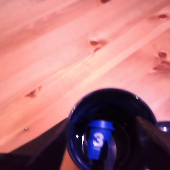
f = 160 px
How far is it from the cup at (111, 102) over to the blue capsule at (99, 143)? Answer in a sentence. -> A straight line from the cup at (111, 102) to the blue capsule at (99, 143) would be 44 millimeters long.
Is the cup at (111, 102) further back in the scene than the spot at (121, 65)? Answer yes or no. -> No.
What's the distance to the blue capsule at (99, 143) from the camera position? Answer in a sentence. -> The blue capsule at (99, 143) is at a depth of 165 millimeters.
